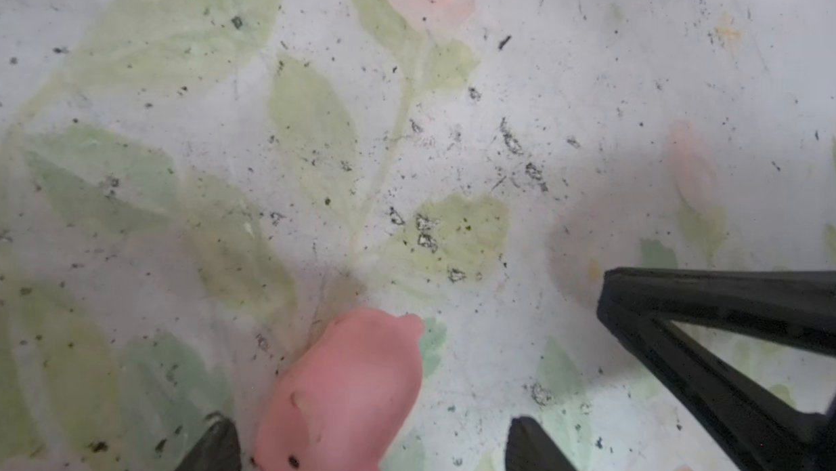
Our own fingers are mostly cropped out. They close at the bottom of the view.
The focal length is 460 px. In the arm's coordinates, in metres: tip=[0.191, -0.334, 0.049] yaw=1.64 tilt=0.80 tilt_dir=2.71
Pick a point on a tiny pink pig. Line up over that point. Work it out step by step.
Tiny pink pig: at (341, 408)
Going straight down, the gripper lands at: (352, 437)
Gap right in the image ~ -0.003 m
Gap up in the image ~ 0.006 m
Image right, in the arm's axes = (cos(yaw), sin(yaw)) = (cos(1.64), sin(1.64)) = (-0.069, 0.998)
Image up, in the arm's axes = (-sin(yaw), cos(yaw)) = (-0.998, -0.069)
Move = gap right * image right + gap up * image up = -0.003 * (-0.069, 0.998) + 0.006 * (-0.998, -0.069) = (-0.006, -0.003) m
Goal = tip + move = (0.191, -0.334) + (-0.006, -0.003) = (0.185, -0.337) m
Distance to move = sqrt((-0.006)**2 + (-0.003)**2) = 0.007 m
Already lined up (within 0.02 m)? 0.007 < 0.02, so yes
